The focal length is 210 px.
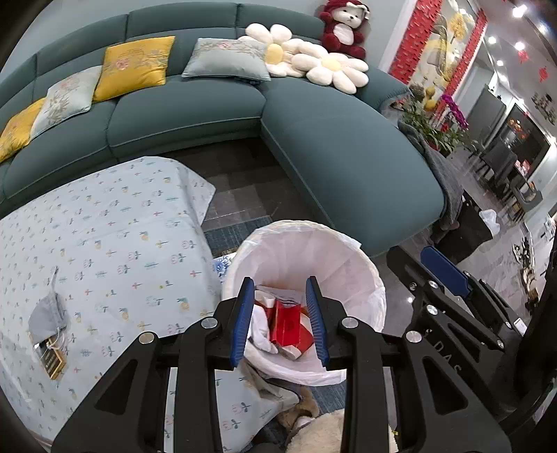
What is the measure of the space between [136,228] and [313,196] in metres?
0.495

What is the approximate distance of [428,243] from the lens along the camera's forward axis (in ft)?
3.572

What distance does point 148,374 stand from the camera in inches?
1.86

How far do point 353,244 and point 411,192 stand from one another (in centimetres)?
43.7

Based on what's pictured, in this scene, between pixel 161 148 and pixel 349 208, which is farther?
pixel 161 148

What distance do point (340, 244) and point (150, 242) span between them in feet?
1.048

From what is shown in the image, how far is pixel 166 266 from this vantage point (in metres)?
0.288

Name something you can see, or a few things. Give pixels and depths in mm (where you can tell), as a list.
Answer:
- teal sofa (331, 146): 643 mm
- red packet (287, 322): 400 mm
- white cloth (259, 333): 366 mm
- small grey pouch (47, 317)
- flower-print cloth (104, 244): 277 mm
- dark box (52, 359)

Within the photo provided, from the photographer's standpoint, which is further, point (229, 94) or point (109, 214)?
point (229, 94)

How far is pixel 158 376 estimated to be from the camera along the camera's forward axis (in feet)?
0.176

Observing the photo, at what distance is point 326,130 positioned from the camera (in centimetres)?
69.6

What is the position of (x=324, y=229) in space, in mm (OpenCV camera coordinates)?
(76, 5, 360)

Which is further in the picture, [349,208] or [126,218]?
[349,208]

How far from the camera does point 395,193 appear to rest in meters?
0.594

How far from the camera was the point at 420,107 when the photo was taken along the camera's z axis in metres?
1.267

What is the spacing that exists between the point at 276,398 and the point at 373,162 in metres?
0.687

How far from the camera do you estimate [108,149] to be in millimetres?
611

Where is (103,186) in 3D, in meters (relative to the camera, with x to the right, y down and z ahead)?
(-0.380, -0.087, 0.342)
